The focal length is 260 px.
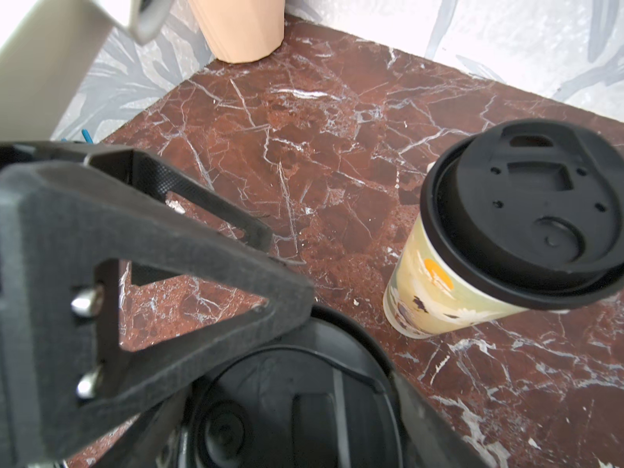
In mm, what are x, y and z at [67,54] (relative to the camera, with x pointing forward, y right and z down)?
(76, -78, -53)

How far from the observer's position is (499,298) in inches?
5.00

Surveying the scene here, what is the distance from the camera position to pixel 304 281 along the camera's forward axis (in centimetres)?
9.1

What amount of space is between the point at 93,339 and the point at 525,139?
0.618 ft

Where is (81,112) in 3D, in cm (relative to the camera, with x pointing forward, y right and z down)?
(43.4, -41.6, -20.4)

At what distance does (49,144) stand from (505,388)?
1.147 feet

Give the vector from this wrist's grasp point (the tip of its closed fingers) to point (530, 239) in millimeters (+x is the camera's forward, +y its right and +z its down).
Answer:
(26, 100, -49)

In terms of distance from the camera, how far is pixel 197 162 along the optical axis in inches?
15.43

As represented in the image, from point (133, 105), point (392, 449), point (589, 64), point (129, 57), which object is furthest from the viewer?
point (133, 105)

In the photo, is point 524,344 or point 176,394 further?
point 524,344

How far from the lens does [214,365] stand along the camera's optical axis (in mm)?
80

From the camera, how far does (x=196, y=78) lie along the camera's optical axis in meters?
0.496

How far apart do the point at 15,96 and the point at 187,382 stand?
0.094m

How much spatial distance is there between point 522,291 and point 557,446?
21.1 centimetres

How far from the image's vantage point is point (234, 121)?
433 mm

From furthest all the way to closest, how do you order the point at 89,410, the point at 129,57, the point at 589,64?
the point at 129,57 → the point at 589,64 → the point at 89,410

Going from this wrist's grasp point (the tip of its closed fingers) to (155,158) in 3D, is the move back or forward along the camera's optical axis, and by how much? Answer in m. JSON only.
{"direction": "forward", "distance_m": 0.030}

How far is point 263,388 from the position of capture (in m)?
0.086

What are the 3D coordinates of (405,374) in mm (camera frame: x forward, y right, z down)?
(259, 86, 125)

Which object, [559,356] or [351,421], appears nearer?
[351,421]

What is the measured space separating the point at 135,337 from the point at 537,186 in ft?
1.167

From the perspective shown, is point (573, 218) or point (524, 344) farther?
point (524, 344)

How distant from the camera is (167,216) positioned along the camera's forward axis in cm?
6.3

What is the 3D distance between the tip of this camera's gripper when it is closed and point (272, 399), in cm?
1.0

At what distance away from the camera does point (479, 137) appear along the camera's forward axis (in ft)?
0.448

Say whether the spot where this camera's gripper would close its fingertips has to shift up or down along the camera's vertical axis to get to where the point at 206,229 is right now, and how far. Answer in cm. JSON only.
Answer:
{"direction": "up", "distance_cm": 5.2}

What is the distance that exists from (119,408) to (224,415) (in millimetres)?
31
